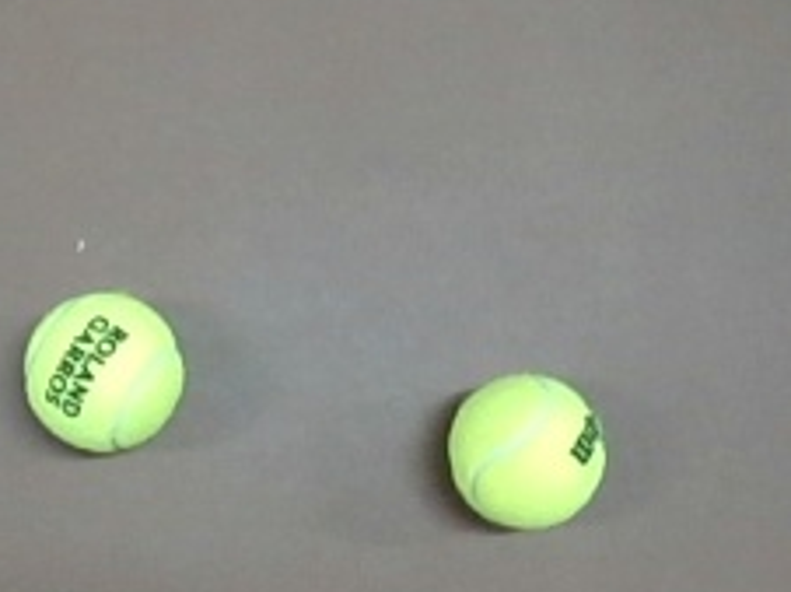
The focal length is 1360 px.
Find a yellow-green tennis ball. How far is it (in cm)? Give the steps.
Location: (99, 355)
Edge pixels: (105, 292), (105, 450)
Apparent size = 450 − 292 = 158 px
Real size ≈ 6.7 cm
Distance from the camera = focal length × real size ÷ apparent size = 1360 × 6.7 ÷ 158 = 57.7 cm
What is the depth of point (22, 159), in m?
0.63
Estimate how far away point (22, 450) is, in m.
0.62
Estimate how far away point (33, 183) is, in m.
0.63
